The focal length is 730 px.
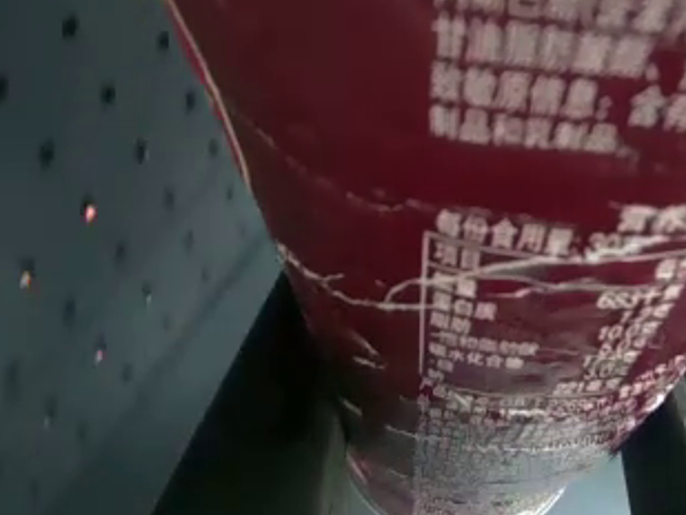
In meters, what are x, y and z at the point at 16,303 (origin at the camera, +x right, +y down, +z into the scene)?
(-0.094, 0.013, 0.222)

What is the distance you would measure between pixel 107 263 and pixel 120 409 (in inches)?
2.78

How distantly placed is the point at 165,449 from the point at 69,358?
0.183 ft

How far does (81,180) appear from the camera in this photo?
0.224 m

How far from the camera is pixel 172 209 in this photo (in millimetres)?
268

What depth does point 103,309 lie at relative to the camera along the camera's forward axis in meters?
0.258

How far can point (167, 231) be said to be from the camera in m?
0.270

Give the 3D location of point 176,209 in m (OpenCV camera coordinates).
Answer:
(-0.059, -0.017, 0.270)

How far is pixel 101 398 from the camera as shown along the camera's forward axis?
0.276 metres

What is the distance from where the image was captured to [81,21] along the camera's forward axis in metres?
0.200

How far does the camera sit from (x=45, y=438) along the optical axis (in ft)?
0.847

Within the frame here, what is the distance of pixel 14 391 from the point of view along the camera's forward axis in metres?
0.237

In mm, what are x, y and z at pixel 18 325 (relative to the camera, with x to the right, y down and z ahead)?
(-96, 20, 227)

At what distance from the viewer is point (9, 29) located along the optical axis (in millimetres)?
183
